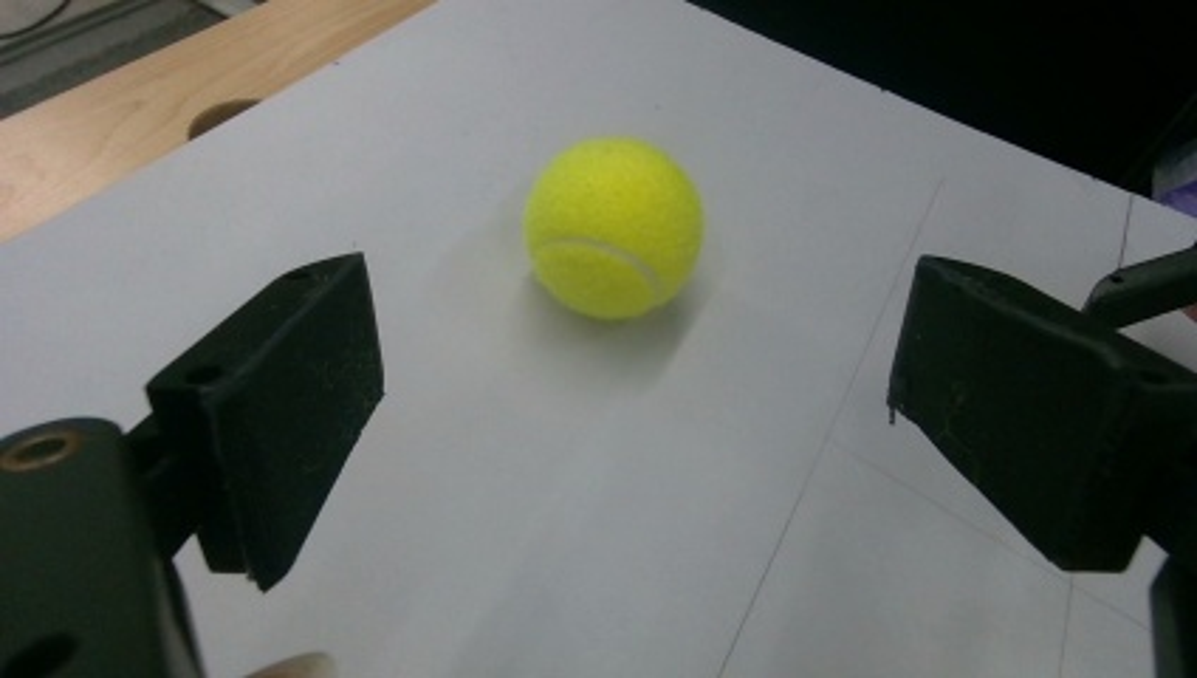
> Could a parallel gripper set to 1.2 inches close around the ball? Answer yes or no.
no
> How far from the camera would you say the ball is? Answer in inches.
7.9
